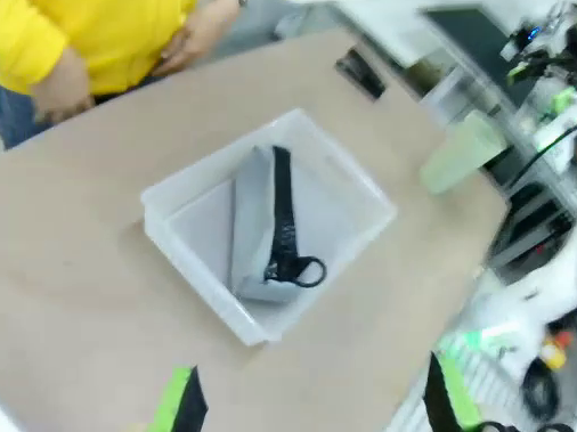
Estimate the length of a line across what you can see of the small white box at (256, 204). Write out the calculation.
True span ~ 21.1 cm
Edge pixels: (212, 154), (328, 285)
Span in pixels = sqrt((328 - 212)**2 + (285 - 154)**2) = 175 px
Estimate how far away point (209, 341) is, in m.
0.461
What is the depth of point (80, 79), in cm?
47.0
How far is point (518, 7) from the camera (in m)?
1.967
